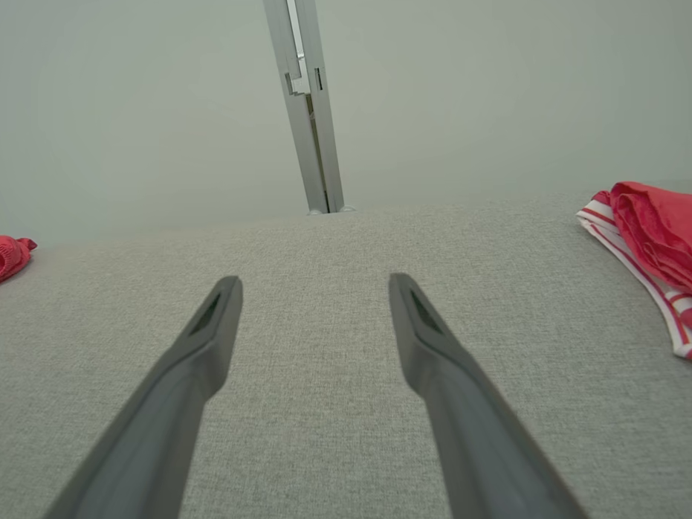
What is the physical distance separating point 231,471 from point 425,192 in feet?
2.067

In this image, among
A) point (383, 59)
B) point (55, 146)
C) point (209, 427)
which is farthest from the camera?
point (55, 146)

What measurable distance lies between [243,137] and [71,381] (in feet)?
1.815

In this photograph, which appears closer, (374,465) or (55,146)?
(374,465)

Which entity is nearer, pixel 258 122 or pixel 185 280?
pixel 185 280

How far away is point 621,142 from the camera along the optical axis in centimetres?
65.4

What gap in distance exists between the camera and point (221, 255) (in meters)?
0.379

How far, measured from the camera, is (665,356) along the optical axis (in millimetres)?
220

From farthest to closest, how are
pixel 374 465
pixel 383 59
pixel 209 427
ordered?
pixel 383 59 → pixel 209 427 → pixel 374 465

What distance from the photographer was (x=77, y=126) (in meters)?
0.701

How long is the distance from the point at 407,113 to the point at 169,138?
1.526 feet

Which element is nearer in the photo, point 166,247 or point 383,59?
point 166,247

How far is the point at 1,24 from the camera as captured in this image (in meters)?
0.598

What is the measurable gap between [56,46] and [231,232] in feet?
1.921

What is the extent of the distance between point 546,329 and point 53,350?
376mm

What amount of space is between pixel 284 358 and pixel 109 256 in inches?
12.71

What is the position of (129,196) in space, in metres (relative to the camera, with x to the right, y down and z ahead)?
(-0.493, -0.144, 0.783)

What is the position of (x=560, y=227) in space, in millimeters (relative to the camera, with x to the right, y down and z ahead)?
(187, -28, 346)

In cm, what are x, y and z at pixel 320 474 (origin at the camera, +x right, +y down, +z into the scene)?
(-1.3, 10.7, 18.3)

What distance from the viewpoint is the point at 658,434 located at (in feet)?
0.609

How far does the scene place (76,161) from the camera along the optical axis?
745mm

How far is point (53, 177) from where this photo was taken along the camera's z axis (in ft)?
2.525

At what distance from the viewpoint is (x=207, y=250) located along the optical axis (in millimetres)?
394
